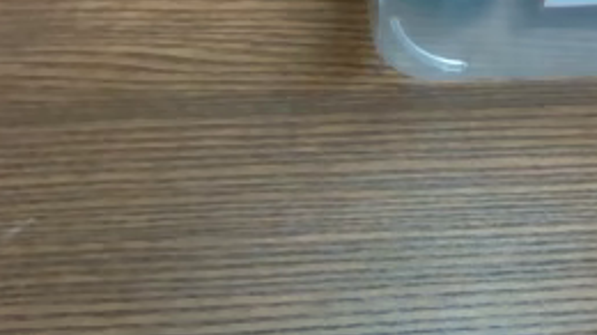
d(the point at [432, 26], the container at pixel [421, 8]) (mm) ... 10
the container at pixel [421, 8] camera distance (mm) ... 210
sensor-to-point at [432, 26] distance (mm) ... 218
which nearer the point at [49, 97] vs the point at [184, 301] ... point at [184, 301]
